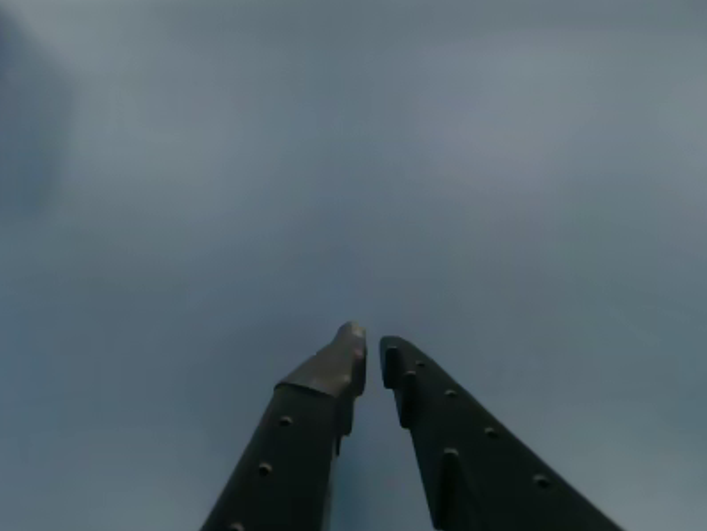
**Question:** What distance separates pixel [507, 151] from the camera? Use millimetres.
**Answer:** 206mm.

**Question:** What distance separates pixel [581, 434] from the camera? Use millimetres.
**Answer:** 177mm.

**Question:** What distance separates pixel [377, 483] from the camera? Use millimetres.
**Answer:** 159mm.

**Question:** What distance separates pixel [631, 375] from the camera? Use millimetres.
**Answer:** 184mm.

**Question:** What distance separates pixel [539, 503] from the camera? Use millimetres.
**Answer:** 81mm.

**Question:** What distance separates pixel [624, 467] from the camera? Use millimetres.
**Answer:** 176mm.

